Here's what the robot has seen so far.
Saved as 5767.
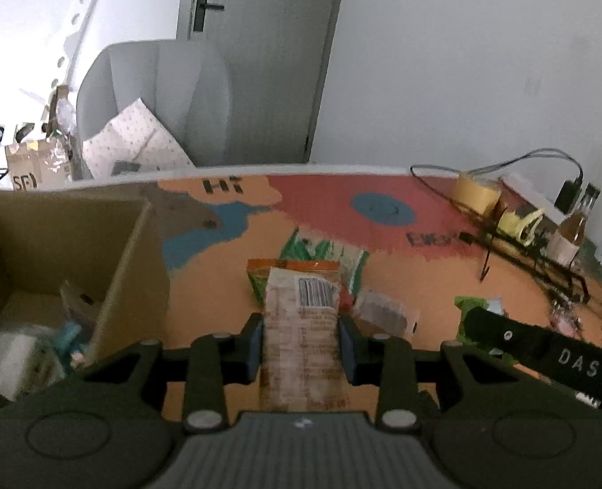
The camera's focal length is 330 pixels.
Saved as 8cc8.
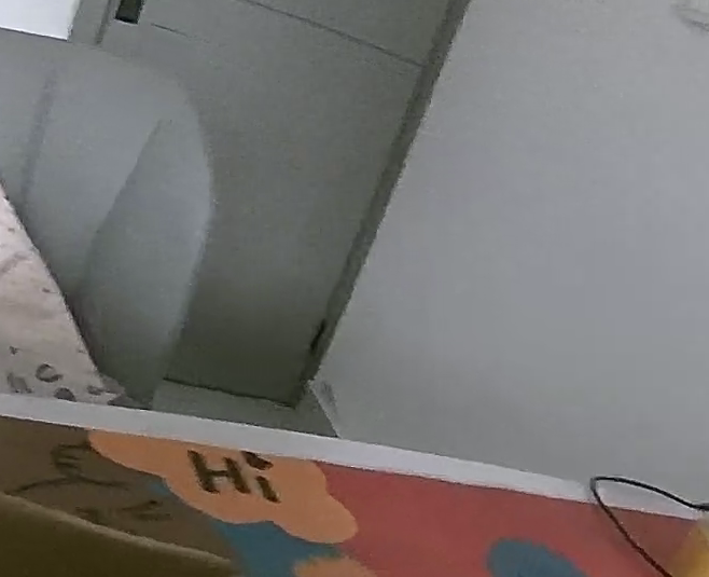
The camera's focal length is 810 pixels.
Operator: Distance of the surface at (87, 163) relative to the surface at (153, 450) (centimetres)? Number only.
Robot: 61.8
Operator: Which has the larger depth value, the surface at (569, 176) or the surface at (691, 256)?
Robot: surface at (569, 176)
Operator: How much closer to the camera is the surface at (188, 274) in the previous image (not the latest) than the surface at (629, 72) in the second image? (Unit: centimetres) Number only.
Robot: 110.4
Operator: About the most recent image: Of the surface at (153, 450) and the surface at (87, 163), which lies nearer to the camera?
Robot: surface at (153, 450)
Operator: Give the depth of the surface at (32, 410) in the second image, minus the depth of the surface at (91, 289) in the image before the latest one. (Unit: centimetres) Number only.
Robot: 22.4
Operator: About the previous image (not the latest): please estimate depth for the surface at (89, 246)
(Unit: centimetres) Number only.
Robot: 19.8
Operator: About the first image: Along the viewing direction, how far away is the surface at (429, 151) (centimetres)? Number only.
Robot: 111.1
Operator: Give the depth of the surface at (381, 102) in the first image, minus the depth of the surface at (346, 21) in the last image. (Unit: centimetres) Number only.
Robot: -53.5
